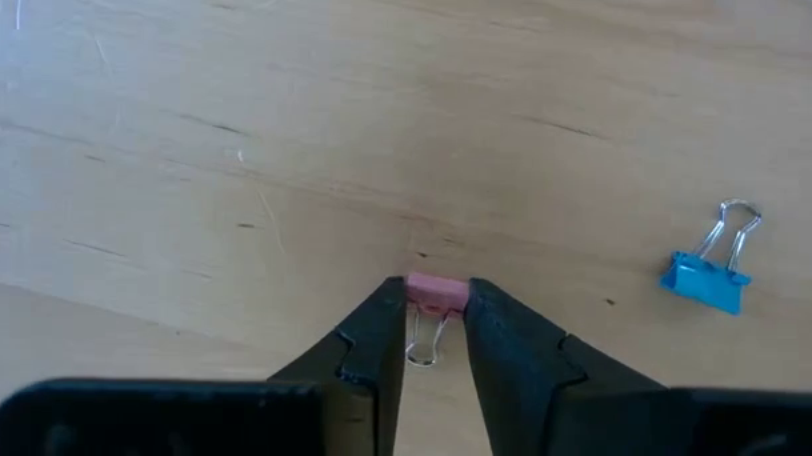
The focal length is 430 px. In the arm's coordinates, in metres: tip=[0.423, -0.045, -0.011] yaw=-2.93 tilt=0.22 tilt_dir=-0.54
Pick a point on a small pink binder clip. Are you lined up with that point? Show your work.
Small pink binder clip: pixel (435, 294)
Spot straight below the gripper: (437, 295)
Offset right in the picture ≈ -0.001 m
Offset up in the picture ≈ 0.001 m
Picture right, in the arm's axes = (cos(yaw), sin(yaw)) = (cos(-2.93), sin(-2.93)) = (-0.978, -0.210)
Picture up, in the arm's axes = (-sin(yaw), cos(yaw)) = (0.210, -0.978)
Move = offset right × picture right + offset up × picture up = -0.001 × (-0.978, -0.210) + 0.001 × (0.210, -0.978) = (0.001, -0.001) m
Target = tip + move = (0.423, -0.045) + (0.001, -0.001) = (0.424, -0.046) m
Distance to move = √(0.001² + (-0.001)²) = 0.001 m
Lined up (within 0.02 m)? 0.001 < 0.02, so yes
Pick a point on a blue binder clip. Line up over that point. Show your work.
Blue binder clip: pixel (708, 272)
Spot straight below the gripper: (437, 295)
Offset right in the picture ≈ 0.060 m
Offset up in the picture ≈ 0.010 m
Picture right, in the arm's axes = (cos(yaw), sin(yaw)) = (cos(-2.93), sin(-2.93)) = (-0.978, -0.210)
Picture up, in the arm's axes = (-sin(yaw), cos(yaw)) = (0.210, -0.978)
Move = offset right × picture right + offset up × picture up = 0.060 × (-0.978, -0.210) + 0.010 × (0.210, -0.978) = (-0.057, -0.022) m
Target = tip + move = (0.423, -0.045) + (-0.057, -0.022) = (0.366, -0.067) m
Distance to move = √((-0.057)² + (-0.022)²) = 0.061 m
Lined up to begin with (within 0.02 m)? 0.061 ≥ 0.02, so no
